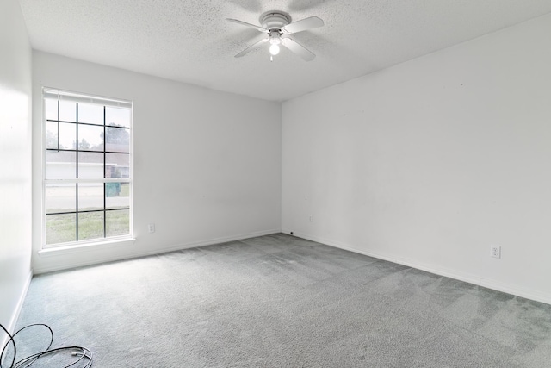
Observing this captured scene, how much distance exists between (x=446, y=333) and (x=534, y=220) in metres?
1.45

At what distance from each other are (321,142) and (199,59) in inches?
88.4

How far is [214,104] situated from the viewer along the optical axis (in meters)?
4.50

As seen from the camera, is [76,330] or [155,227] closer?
[76,330]

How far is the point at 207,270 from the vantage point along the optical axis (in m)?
3.30

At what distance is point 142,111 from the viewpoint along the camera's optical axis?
381cm

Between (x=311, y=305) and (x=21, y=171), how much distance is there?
2.80 m

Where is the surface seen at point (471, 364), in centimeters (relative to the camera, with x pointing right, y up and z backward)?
(118, -108, -167)

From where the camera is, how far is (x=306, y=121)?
4.84 meters

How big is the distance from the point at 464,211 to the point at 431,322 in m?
1.40

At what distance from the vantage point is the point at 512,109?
2631 millimetres

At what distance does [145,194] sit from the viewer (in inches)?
152

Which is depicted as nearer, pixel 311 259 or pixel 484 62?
pixel 484 62

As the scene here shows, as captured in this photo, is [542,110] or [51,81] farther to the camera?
[51,81]

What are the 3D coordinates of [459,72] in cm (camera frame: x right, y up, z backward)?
(197, 119, -297)

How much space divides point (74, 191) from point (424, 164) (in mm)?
4276

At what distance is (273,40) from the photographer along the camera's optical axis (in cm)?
261

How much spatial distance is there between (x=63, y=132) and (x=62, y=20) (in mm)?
1377

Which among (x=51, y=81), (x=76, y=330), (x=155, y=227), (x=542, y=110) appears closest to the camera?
(x=76, y=330)

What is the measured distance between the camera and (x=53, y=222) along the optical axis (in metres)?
3.32

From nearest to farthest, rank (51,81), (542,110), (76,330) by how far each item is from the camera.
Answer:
(76,330), (542,110), (51,81)

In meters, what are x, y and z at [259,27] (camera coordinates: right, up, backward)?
(-0.14, 1.39, -2.46)

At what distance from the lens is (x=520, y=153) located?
259 cm
